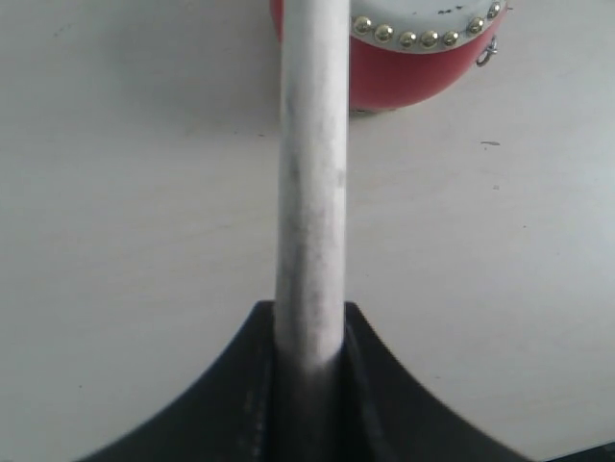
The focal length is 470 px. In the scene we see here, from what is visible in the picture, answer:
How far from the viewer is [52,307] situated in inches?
11.56

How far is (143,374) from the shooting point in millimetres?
294

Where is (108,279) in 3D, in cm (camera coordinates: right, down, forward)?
(-12.4, 4.4, 30.0)

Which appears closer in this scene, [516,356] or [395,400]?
[395,400]

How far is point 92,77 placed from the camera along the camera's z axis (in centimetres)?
31.7

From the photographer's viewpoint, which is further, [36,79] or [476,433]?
[36,79]

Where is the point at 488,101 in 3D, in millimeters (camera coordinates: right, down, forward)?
(133, -78, 346)

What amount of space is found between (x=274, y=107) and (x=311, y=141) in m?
0.244

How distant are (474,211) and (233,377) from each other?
28.6 centimetres

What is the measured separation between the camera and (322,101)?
92mm

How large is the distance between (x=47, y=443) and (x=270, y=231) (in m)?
0.182

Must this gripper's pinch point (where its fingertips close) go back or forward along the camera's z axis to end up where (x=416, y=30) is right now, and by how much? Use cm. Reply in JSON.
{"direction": "forward", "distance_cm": 11.6}

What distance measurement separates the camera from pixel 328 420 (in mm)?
89

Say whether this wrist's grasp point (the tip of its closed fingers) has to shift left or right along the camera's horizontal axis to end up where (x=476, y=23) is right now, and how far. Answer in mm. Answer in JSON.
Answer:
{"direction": "right", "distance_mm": 84}

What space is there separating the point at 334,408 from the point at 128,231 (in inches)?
9.71

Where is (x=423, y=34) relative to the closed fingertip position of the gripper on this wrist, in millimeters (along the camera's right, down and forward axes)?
(57, -119, 116)

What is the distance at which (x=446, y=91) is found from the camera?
343 mm

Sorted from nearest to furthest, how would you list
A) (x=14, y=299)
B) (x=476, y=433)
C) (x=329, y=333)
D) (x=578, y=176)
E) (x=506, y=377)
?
1. (x=476, y=433)
2. (x=329, y=333)
3. (x=14, y=299)
4. (x=506, y=377)
5. (x=578, y=176)

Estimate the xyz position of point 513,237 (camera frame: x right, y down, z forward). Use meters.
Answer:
(0.146, 0.019, 0.333)

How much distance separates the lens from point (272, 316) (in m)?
0.104

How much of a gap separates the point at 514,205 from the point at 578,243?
2.07 inches

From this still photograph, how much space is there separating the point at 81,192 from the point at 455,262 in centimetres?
25.2

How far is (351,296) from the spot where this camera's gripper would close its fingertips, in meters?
0.199

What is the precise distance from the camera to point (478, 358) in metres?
0.318

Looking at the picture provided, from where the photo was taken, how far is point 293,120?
9.3cm

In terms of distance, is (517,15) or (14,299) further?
(517,15)

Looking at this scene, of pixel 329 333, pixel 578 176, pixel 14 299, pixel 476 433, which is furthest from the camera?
pixel 578 176
